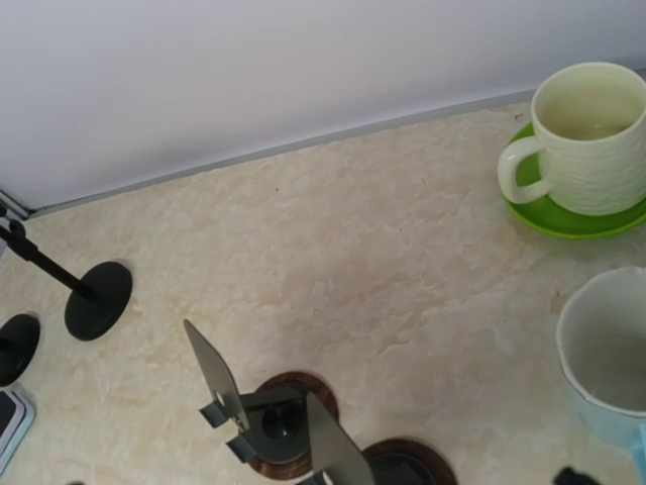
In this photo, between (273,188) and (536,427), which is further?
(273,188)

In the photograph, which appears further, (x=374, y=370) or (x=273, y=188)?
(x=273, y=188)

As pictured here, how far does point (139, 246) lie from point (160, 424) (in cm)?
27.3

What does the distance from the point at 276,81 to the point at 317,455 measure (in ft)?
1.418

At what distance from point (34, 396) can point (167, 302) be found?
23.3 cm

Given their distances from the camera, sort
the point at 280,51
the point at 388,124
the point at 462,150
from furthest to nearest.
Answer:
1. the point at 388,124
2. the point at 280,51
3. the point at 462,150

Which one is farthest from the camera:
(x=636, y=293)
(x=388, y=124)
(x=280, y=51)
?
(x=388, y=124)

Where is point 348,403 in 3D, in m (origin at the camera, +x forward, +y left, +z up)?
(0.410, -0.025, -0.131)

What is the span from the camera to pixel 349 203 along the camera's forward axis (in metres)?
0.538

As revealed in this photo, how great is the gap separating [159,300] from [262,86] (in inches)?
11.10

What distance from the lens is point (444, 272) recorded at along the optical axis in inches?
17.30

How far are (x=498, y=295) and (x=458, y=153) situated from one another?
0.170 meters

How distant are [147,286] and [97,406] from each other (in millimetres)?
157

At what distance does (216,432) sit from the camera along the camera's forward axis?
0.451 meters

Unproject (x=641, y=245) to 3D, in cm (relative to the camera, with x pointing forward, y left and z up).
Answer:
(36.6, -25.5, -0.2)

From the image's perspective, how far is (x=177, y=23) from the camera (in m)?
0.541

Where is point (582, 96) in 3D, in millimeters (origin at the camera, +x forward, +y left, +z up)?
(380, -213, 118)

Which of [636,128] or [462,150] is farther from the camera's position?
[462,150]

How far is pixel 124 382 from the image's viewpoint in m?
0.542

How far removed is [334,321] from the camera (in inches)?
18.24

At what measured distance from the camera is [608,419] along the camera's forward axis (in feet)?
0.743

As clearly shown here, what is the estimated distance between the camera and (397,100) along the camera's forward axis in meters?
0.580

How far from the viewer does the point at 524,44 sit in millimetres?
485
